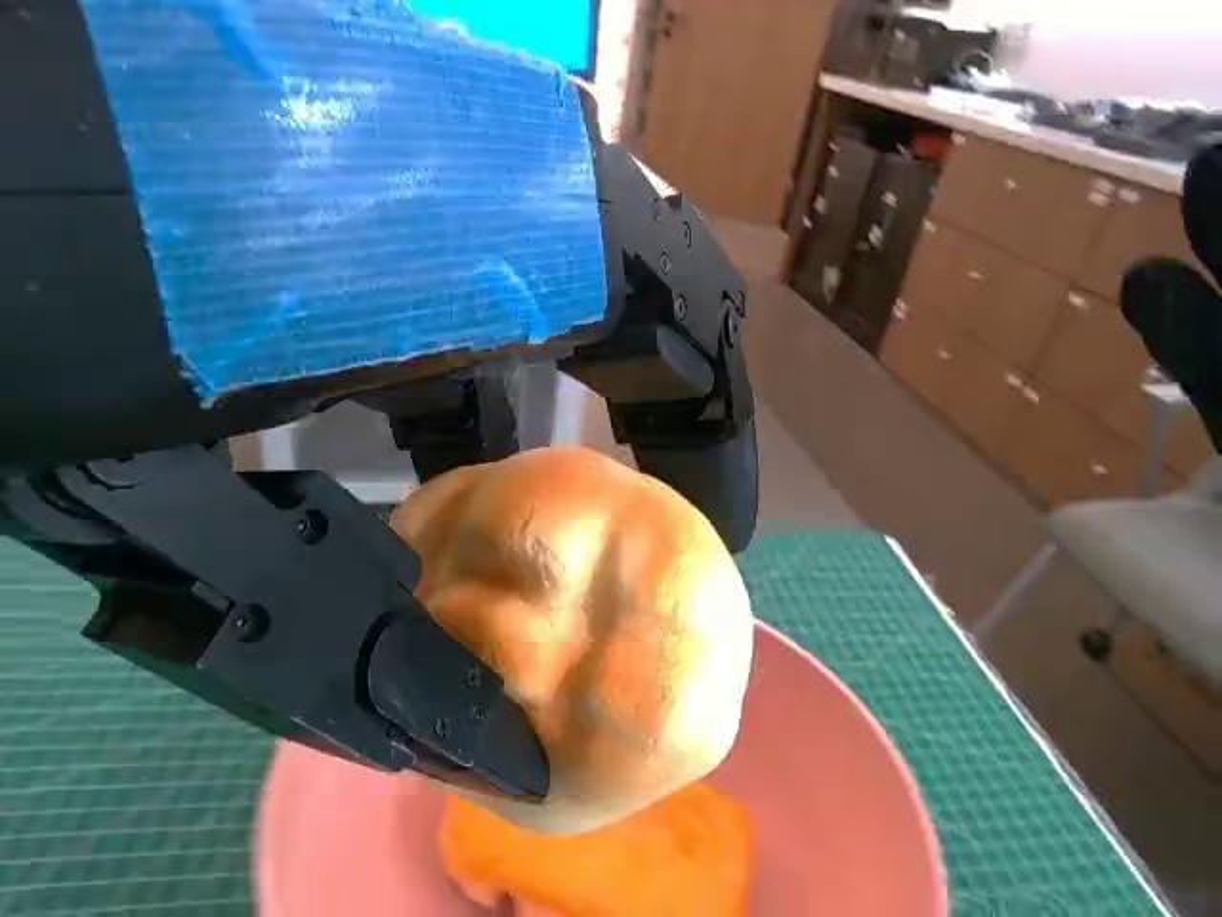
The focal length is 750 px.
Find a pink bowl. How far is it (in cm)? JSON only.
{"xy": [846, 841], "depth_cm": 23.6}
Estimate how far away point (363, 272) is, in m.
0.06
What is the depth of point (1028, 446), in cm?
205.4
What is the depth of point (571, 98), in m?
0.08
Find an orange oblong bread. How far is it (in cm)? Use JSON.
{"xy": [676, 858], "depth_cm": 22.7}
